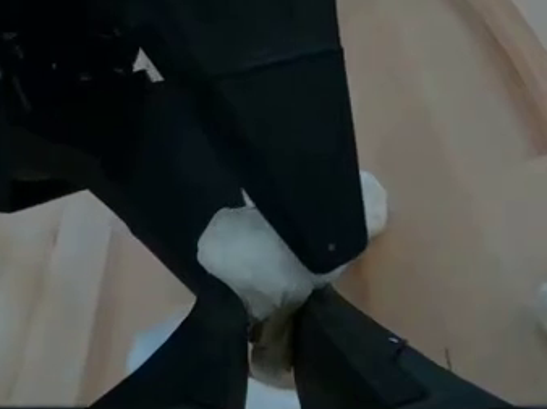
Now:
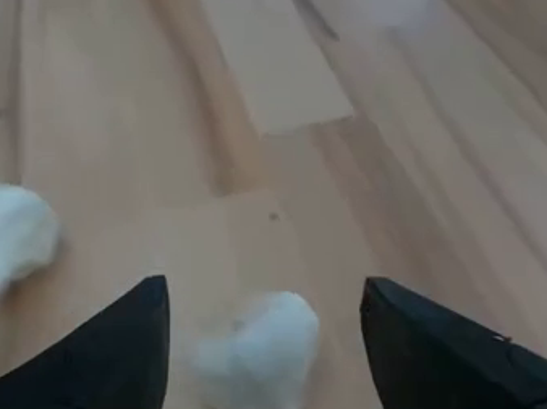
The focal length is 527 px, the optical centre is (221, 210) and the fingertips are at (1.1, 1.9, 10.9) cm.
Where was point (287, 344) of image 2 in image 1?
out of view
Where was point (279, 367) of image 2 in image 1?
out of view
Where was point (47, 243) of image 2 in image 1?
[382, 213]
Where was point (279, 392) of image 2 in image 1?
out of view
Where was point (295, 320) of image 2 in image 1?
out of view
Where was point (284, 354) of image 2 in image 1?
out of view
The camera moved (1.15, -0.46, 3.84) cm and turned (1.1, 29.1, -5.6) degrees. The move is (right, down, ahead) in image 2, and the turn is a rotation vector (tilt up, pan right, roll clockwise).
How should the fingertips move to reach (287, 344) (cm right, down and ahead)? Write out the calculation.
In image 1: out of view, so can't triangulate
Depth ≈ 13.2 cm
Right of the camera = (x - centre x) · depth / focal length = (287 - 221) · 13.2 / 527 = 1.7 cm
Down from the camera = (y - centre y) · depth / focal length = (344 - 210) · 13.2 / 527 = 3.4 cm
From the fingertips = (right, down, depth) - fingertips = (1.7, 3.4, 13.2) - (1.1, 1.9, 10.9) = (0.6, 1.5, 2.3) cm
Is that point where the fingertips would close? no
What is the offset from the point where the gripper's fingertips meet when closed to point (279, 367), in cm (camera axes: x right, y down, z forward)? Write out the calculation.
In image 1: out of view, so can't triangulate
Depth ≈ 13.1 cm
Right of the camera = (x - centre x) · depth / focal length = (279 - 221) · 13.1 / 527 = 1.4 cm
Down from the camera = (y - centre y) · depth / focal length = (367 - 210) · 13.1 / 527 = 3.9 cm
From the fingertips = (right, down, depth) - fingertips = (1.4, 3.9, 13.1) - (1.1, 1.9, 10.9) = (0.3, 2.0, 2.2) cm
Is that point where the fingertips would close? no
